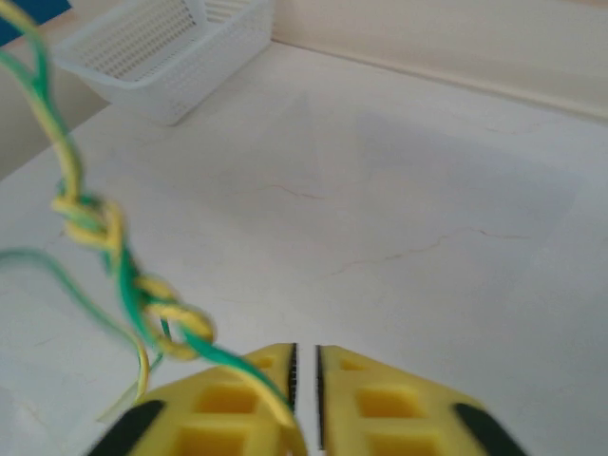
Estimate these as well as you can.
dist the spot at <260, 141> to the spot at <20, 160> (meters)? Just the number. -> 0.451
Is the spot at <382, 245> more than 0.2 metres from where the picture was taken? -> yep
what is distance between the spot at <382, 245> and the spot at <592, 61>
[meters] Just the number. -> 0.353
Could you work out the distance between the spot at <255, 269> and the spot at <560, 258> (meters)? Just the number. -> 0.317
